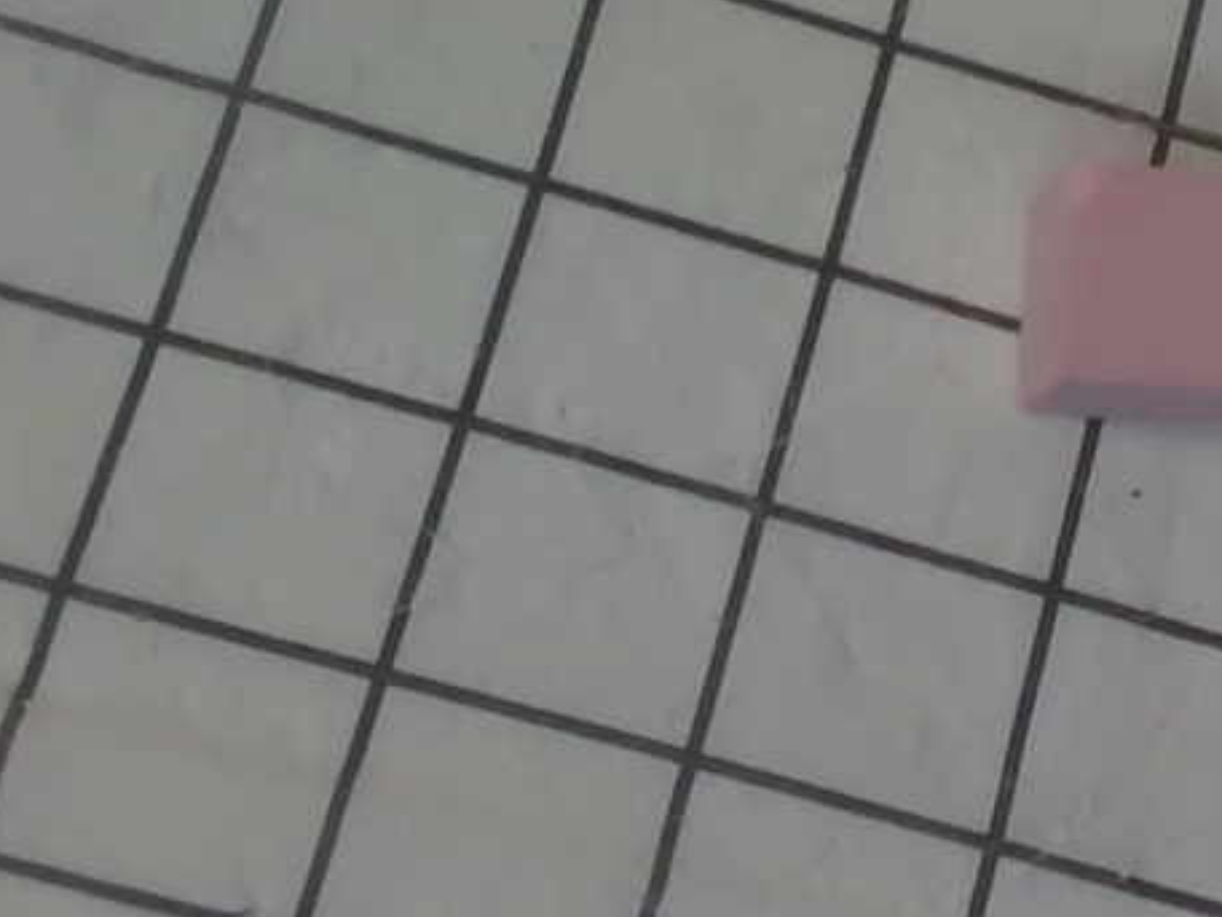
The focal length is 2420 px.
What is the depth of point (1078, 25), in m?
0.406
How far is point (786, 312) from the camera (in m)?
0.388
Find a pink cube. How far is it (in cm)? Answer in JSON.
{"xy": [1159, 248], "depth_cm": 36.1}
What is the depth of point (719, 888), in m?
0.367
